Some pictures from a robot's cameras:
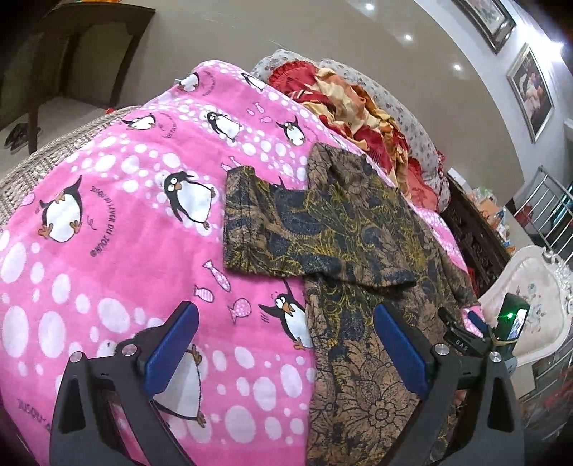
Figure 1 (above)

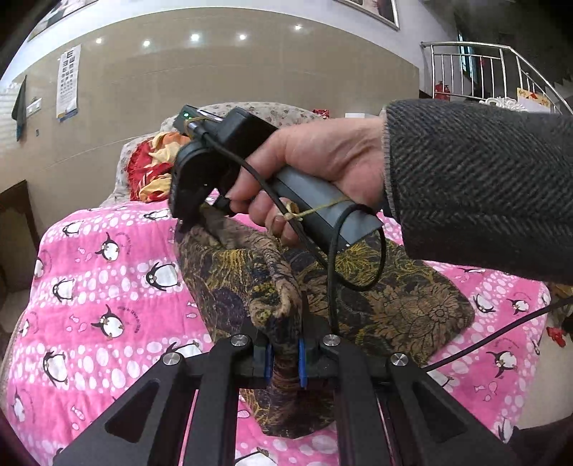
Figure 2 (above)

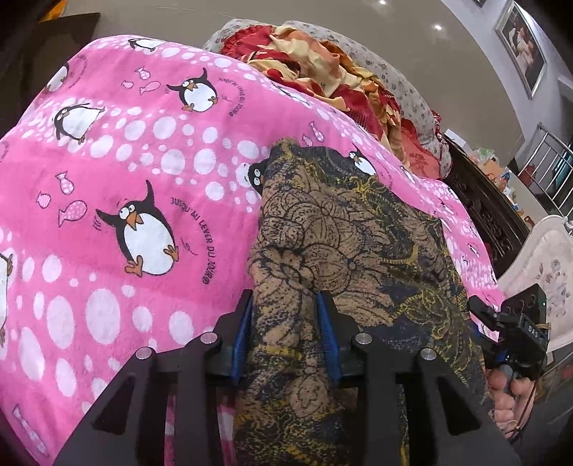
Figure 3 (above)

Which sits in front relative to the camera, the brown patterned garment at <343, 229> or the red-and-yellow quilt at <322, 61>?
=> The brown patterned garment.
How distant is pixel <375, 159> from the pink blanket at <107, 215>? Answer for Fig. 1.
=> Roughly 90.4 cm.
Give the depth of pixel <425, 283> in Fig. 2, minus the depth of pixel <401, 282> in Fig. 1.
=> 5.8 cm.
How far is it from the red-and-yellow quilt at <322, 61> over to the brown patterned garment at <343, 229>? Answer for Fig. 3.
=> Roughly 60.3 cm.
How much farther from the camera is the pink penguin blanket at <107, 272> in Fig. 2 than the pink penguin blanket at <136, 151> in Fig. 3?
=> 13.9 cm.
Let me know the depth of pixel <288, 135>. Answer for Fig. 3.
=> Roughly 18.7 cm.
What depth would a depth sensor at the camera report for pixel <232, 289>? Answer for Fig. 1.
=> Roughly 14.8 cm.
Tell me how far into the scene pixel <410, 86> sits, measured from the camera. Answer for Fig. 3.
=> Roughly 72.1 cm.
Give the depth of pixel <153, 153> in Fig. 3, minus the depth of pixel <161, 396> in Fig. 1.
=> 4.7 cm.
